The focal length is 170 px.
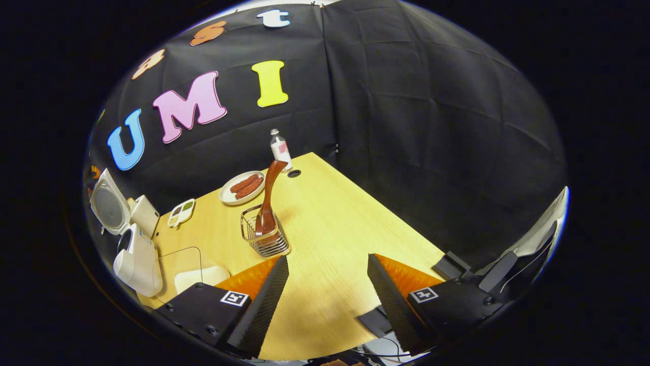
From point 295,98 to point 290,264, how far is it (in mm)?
877

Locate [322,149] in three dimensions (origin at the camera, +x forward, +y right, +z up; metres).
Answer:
(1.021, -0.020, 0.277)

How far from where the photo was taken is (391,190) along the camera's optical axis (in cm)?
85.4

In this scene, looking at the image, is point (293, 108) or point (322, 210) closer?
point (322, 210)

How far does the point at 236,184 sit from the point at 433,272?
74.2cm

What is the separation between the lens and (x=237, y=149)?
71.7 cm

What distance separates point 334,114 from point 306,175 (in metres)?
0.587

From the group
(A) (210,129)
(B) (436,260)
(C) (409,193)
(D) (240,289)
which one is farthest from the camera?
(C) (409,193)

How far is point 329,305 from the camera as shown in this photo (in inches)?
8.78

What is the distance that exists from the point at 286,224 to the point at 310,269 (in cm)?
16.3

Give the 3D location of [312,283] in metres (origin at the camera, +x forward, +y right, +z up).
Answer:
(0.268, -0.027, -0.214)

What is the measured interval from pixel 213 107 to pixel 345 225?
31.51 inches

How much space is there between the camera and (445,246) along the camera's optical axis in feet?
2.136

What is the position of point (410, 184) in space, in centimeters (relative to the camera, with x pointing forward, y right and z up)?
(73.5, 42.2, 1.6)

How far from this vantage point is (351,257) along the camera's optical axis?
31.2 cm

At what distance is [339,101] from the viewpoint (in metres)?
0.853

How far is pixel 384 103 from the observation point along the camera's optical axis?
2.104ft

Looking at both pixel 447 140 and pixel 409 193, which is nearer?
pixel 447 140

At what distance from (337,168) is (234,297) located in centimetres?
113.0

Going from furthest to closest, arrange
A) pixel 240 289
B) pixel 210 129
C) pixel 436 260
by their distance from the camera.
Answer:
1. pixel 210 129
2. pixel 436 260
3. pixel 240 289

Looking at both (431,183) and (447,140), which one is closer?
(447,140)

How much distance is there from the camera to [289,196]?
1.731 feet

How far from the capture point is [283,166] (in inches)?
12.33
